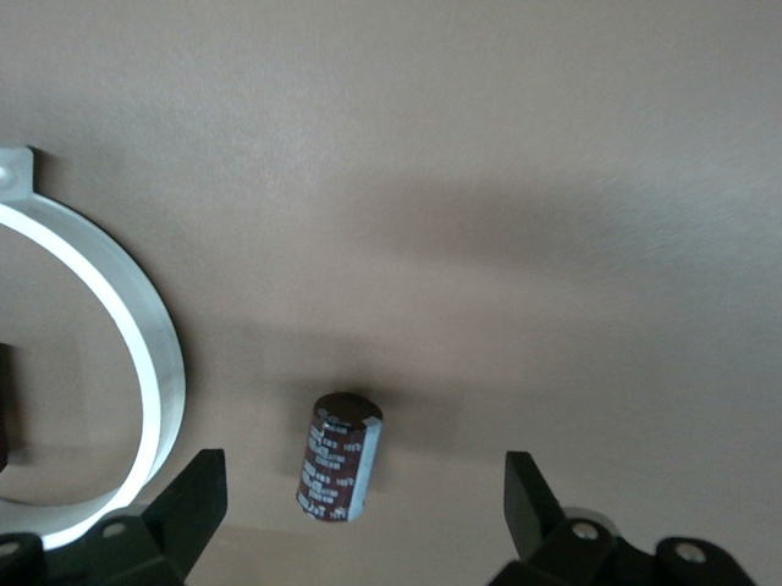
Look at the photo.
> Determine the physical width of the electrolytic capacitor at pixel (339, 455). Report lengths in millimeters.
29 millimeters
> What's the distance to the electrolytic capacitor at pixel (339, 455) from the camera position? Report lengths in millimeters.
190 millimeters
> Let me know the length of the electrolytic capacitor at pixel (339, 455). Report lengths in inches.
2.1 inches
